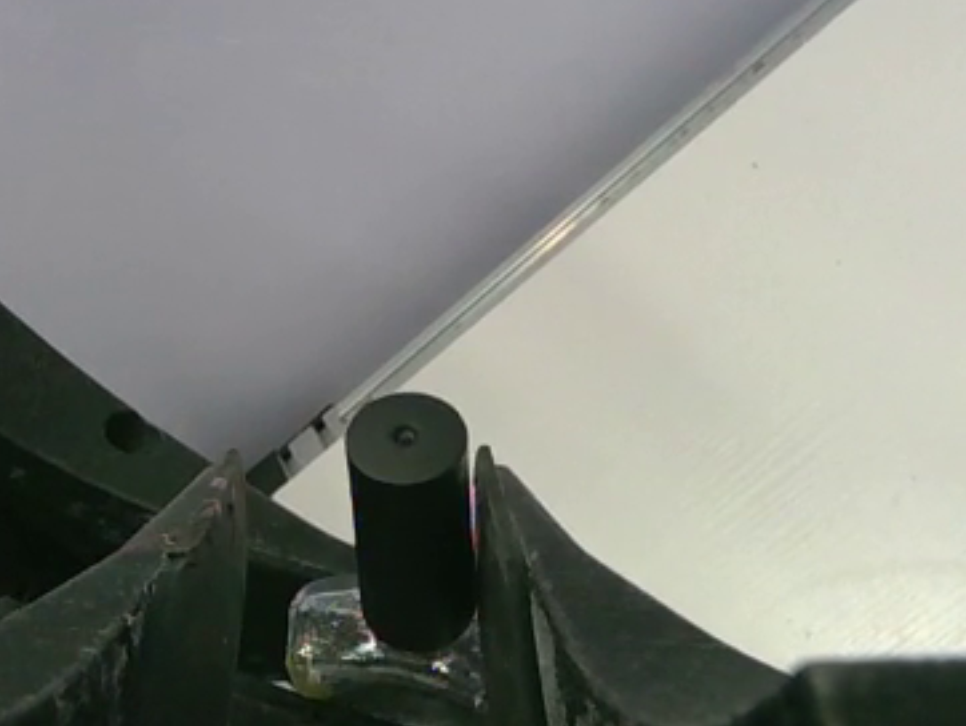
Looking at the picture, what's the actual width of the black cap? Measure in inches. approximately 0.5 in
